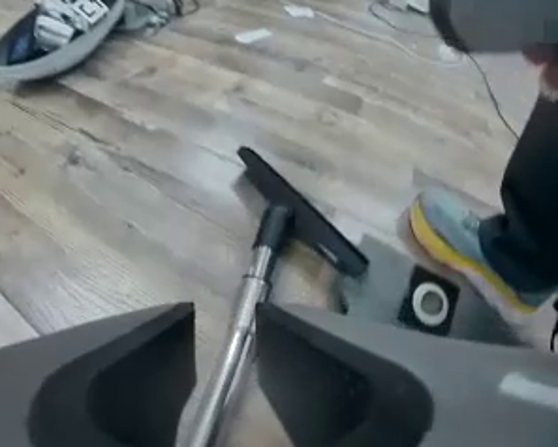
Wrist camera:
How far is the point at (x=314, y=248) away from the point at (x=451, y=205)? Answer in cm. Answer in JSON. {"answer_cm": 25.9}
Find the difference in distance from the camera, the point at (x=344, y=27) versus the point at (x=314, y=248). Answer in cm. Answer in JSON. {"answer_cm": 54.0}
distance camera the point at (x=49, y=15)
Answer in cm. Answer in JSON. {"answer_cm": 40.1}
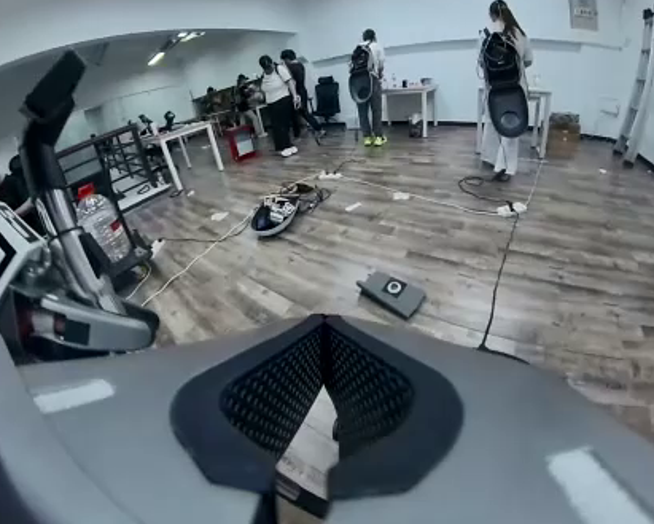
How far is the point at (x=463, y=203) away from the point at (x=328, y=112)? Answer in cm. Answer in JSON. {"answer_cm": 375.0}
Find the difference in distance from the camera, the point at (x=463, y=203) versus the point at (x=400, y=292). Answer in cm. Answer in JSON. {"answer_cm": 49.4}
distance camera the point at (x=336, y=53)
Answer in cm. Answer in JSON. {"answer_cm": 342.8}
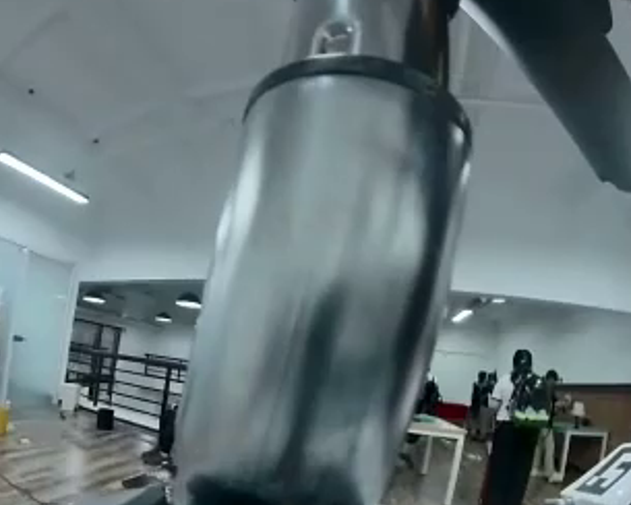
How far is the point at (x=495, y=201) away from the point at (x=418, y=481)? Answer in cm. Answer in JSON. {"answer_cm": 325.8}
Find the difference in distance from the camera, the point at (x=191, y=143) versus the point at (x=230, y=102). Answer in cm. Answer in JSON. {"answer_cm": 50.1}
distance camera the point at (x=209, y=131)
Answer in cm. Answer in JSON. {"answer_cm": 368.5}
